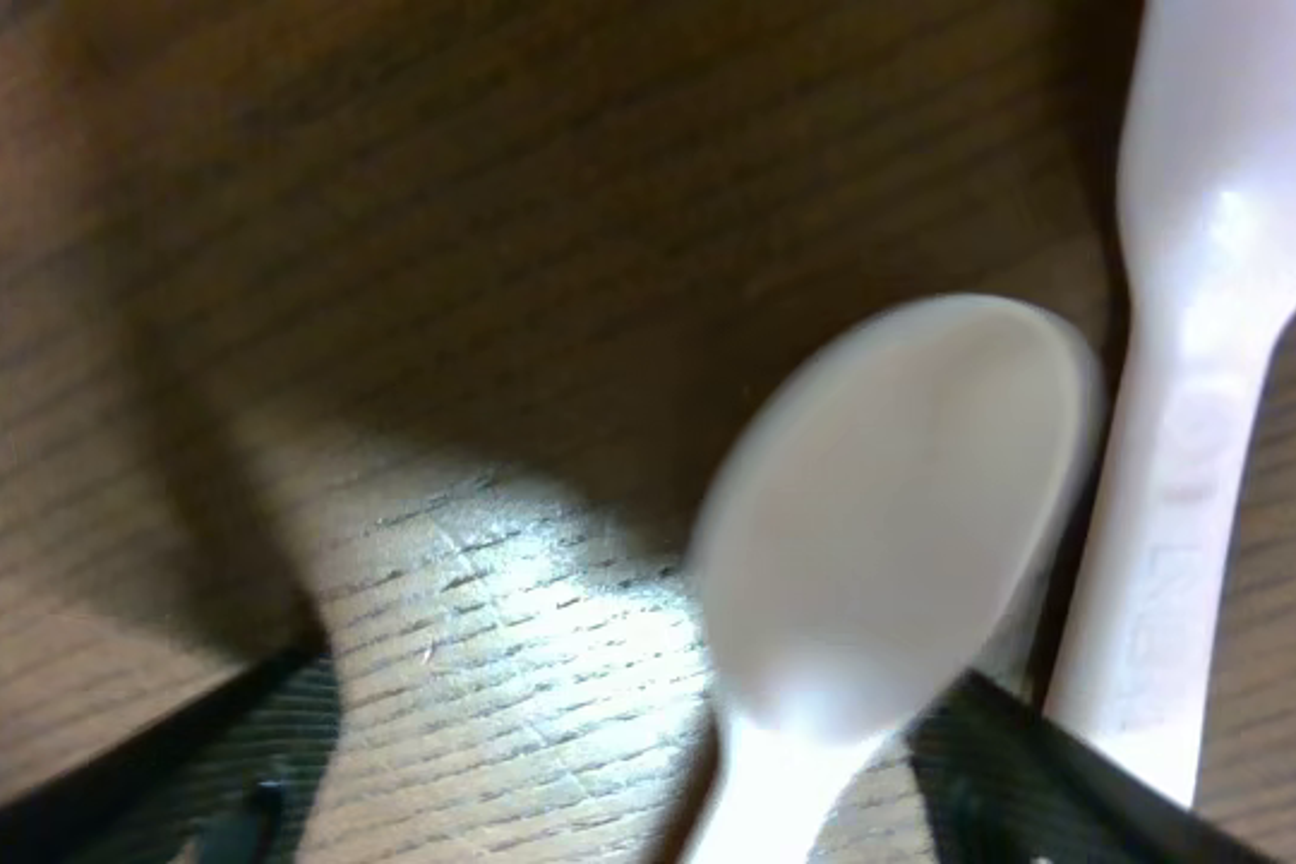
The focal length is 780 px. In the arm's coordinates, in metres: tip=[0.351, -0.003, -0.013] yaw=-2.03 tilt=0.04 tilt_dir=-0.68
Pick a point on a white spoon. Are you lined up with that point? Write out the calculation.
White spoon: at (896, 481)
Where the gripper would land: (617, 699)
Error right in the image ≈ 0.029 m
Error up in the image ≈ 0.032 m
Image right, in the arm's axes = (cos(yaw), sin(yaw)) = (cos(-2.03), sin(-2.03)) = (-0.443, -0.896)
Image up, in the arm's axes = (-sin(yaw), cos(yaw)) = (0.896, -0.443)
Move = error right × image right + error up × image up = 0.029 × (-0.443, -0.896) + 0.032 × (0.896, -0.443) = (0.016, -0.040) m
Goal = tip + move = (0.351, -0.003) + (0.016, -0.040) = (0.367, -0.043) m
Length of the move = √(0.016² + (-0.040)²) = 0.043 m
Lined up (within 0.02 m)? 0.043 ≥ 0.02, so no
